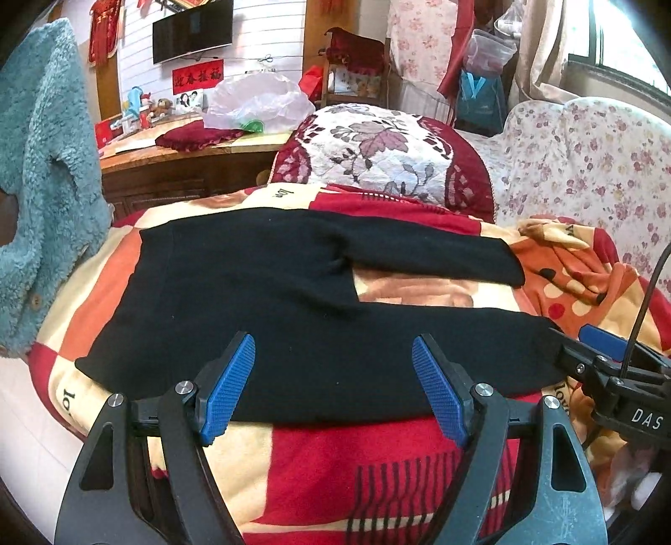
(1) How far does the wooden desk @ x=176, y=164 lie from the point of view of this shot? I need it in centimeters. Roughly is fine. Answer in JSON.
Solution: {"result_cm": 67}
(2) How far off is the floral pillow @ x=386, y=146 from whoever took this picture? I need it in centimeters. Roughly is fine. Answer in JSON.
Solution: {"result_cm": 50}
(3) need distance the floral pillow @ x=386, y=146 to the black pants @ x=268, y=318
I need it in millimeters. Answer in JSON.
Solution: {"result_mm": 457}
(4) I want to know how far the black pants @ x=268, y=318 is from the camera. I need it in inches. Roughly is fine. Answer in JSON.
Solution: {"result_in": 9}
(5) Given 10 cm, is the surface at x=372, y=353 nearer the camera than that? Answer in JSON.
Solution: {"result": false}
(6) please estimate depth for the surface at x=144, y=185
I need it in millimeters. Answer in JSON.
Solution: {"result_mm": 710}
